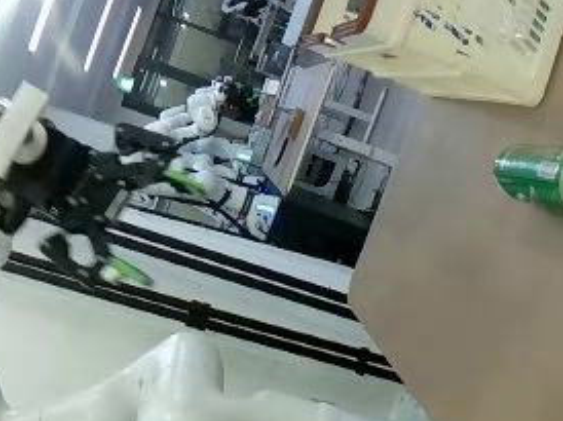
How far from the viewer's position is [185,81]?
232.67 inches

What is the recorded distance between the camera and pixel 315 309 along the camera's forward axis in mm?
1722

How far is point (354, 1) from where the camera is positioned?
1.048 m

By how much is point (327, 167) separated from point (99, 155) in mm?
4399

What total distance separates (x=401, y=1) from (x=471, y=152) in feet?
0.804

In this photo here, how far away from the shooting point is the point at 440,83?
0.864 metres

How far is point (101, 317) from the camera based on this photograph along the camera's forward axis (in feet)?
5.590

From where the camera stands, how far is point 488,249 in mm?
735

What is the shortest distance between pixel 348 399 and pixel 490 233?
1.091m

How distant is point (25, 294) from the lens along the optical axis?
1684mm

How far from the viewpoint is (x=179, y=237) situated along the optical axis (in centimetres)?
170.5

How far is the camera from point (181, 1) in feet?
18.955

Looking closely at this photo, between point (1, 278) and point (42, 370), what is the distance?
0.851 feet

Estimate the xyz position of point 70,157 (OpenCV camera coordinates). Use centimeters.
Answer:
(-18.4, -4.9, 63.2)

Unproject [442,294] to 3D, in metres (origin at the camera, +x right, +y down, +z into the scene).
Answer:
(0.180, 0.091, 0.804)

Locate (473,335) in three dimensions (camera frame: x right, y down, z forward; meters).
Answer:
(0.189, 0.119, 0.700)
